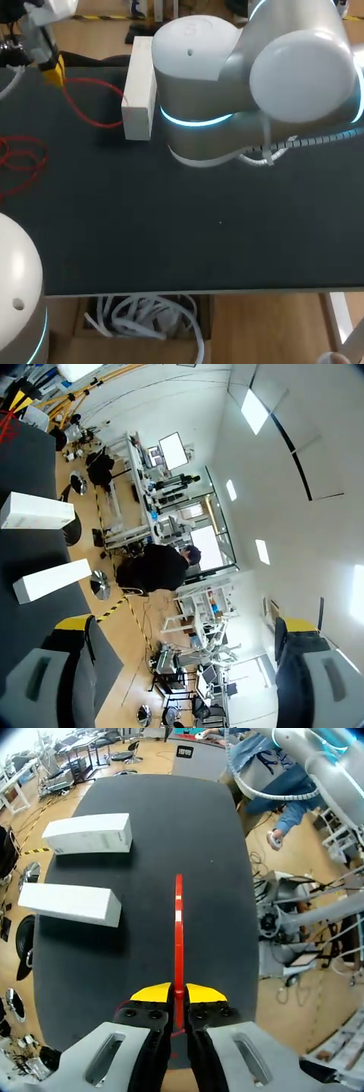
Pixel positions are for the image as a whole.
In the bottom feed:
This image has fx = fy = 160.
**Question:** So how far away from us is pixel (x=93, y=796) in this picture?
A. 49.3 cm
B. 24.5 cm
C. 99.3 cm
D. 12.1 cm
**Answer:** A

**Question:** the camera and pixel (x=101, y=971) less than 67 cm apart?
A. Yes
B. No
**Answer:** A

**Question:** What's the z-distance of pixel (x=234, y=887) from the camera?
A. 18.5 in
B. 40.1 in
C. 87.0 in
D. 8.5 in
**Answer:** A

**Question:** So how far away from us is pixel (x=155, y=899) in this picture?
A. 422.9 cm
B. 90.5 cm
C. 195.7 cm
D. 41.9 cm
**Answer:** D

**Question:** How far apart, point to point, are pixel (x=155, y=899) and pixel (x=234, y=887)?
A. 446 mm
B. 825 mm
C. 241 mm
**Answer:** C

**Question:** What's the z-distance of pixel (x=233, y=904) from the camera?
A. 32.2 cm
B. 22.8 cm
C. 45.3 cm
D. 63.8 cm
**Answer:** C

